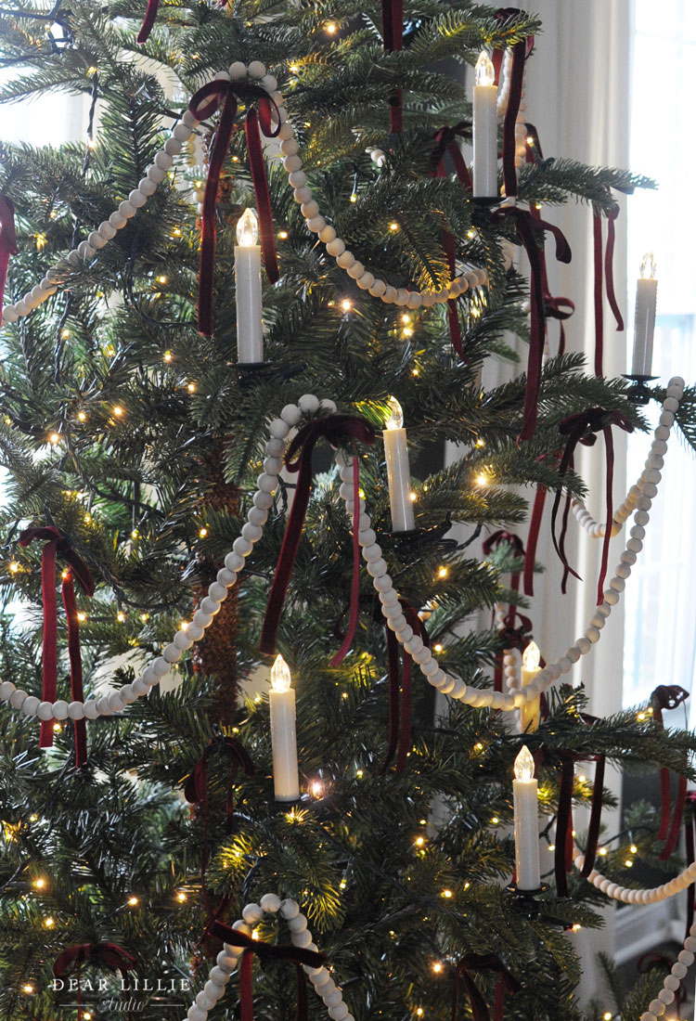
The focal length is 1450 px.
Query: Camera-to-point at column 490, row 482 range? (Unit: centimeters) No need to be exact. Number only.
Result: 125
Query: What is the range offset of the point at column 503, row 421 behind the velvet ribbon tail at pixel column 212, row 196? (Unit: centimeters) No need to be exact. Number only.
Result: 24
Query: How far into the scene is the white taper candle light at pixel column 247, row 291, counting from the camera? (Unit: centimeters) No need to be exact. Number only.
Result: 101
